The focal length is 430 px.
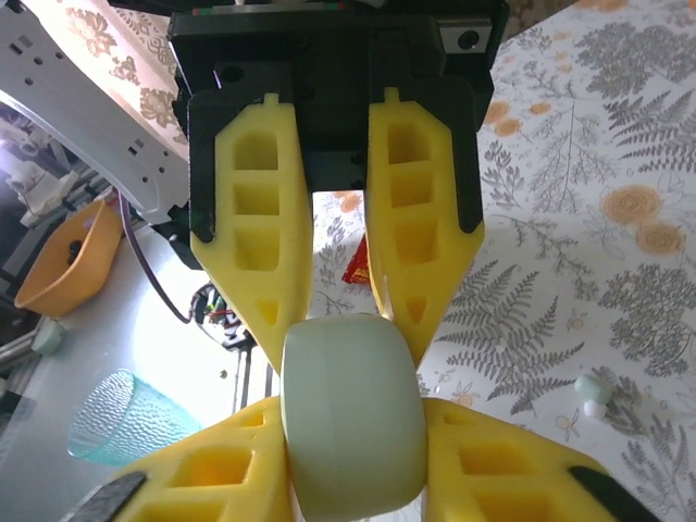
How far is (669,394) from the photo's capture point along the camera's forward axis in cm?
25.6

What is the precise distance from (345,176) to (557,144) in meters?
0.367

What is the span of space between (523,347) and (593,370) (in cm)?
4.9

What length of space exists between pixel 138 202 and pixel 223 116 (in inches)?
13.80

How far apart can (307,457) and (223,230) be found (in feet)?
0.175

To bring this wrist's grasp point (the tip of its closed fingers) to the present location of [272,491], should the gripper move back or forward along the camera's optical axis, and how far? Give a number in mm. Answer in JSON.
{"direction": "back", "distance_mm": 35}

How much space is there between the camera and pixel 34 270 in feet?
2.764

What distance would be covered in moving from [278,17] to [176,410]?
15.05 inches

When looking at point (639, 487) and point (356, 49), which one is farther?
point (639, 487)

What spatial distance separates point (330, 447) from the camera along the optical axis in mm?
71

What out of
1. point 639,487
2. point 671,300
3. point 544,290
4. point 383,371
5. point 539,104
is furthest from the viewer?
point 539,104

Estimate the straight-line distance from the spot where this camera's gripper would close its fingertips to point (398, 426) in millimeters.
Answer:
22

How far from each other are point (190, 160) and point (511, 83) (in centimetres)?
52.2

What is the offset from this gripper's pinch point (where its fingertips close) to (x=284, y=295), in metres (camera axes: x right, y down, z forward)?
(-0.016, -0.028, 0.002)

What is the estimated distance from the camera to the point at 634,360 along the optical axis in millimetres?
276

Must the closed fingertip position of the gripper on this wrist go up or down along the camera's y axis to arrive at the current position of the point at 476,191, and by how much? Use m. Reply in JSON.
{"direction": "up", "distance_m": 0.052}

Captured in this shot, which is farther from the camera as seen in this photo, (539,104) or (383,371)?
(539,104)

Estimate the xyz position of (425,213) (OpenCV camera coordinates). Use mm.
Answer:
(18, -11, 101)

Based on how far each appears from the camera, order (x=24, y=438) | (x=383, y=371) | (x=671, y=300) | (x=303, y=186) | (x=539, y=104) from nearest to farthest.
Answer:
(x=383, y=371) < (x=303, y=186) < (x=671, y=300) < (x=539, y=104) < (x=24, y=438)

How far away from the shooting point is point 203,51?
0.110 meters

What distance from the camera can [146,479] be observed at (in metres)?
0.061

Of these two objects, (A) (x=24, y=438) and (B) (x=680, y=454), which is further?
(A) (x=24, y=438)

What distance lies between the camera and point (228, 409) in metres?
0.432

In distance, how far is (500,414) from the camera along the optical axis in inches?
11.72

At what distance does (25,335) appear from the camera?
2.542 feet

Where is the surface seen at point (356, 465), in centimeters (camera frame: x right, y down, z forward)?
(0.1, 3.4, 7.1)

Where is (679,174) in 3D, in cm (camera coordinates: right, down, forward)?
(26.4, -6.9, 33.8)
